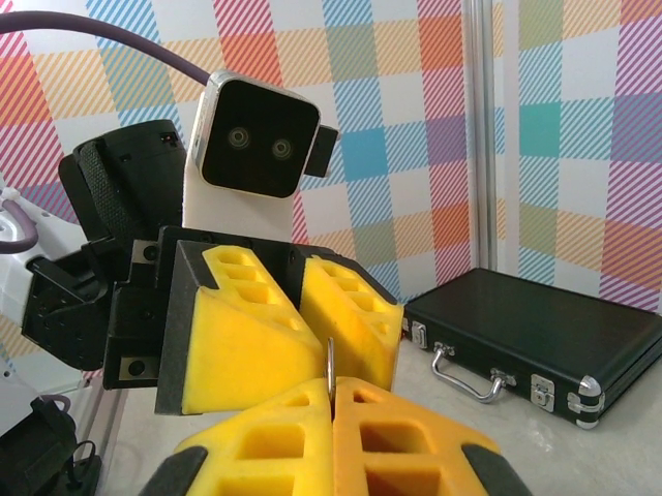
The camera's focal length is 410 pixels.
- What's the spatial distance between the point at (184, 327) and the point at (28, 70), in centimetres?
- About 65.5 cm, straight-line.
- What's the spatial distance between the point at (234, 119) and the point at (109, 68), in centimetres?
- About 56.8 cm, straight-line.
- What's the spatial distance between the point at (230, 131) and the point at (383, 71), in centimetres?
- About 64.2 cm, straight-line.
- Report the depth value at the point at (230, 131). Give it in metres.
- Estimated at 0.158 m.
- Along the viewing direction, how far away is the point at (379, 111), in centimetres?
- 73.9 cm or so.
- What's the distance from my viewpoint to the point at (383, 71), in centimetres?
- 72.3 cm.
